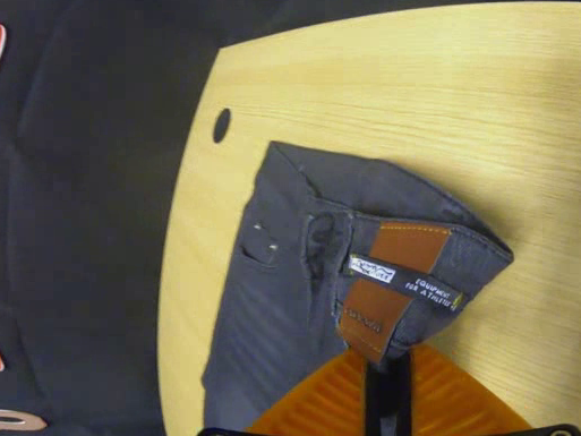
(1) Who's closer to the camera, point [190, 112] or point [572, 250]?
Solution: Point [572, 250] is nearer the lens.
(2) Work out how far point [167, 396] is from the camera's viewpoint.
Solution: I'd say 70.0 cm.
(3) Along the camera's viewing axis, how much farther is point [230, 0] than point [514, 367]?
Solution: Just about 34.4 cm.
